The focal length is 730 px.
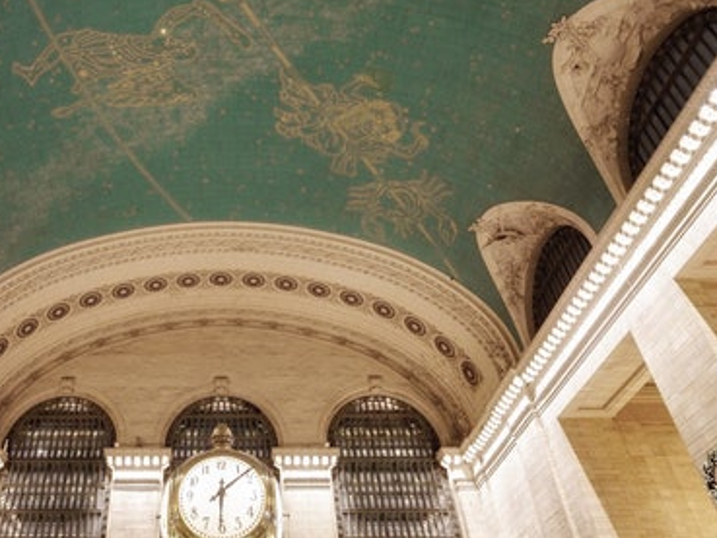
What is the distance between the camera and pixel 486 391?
669 inches

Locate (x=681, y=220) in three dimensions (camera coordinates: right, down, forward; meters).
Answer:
(4.17, -0.64, 10.82)

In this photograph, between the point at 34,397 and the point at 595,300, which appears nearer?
the point at 595,300

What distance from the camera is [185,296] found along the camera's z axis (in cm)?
1841

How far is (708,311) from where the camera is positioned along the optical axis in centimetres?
1062

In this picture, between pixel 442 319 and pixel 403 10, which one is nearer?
pixel 403 10

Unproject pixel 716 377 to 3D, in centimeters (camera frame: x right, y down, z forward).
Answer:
(428, 136, 1007)

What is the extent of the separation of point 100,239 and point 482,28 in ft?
30.2

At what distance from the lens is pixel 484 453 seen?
1680 cm

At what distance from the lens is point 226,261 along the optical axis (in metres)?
17.7

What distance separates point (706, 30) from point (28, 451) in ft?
51.3

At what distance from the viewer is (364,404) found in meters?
18.7

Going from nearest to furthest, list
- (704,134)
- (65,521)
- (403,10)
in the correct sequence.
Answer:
(704,134) → (403,10) → (65,521)

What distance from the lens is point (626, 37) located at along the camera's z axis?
1176cm

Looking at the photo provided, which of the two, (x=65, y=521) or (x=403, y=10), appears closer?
(x=403, y=10)

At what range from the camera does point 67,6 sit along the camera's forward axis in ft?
36.5

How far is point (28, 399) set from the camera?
1698 centimetres

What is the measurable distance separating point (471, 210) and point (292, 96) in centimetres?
420

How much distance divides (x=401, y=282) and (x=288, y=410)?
4157 mm

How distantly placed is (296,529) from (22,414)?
23.9 feet

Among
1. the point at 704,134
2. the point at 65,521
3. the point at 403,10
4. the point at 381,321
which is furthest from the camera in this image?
the point at 381,321

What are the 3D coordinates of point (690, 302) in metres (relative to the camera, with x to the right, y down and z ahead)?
(4.24, 0.45, 10.68)

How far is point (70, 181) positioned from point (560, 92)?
9.15 m
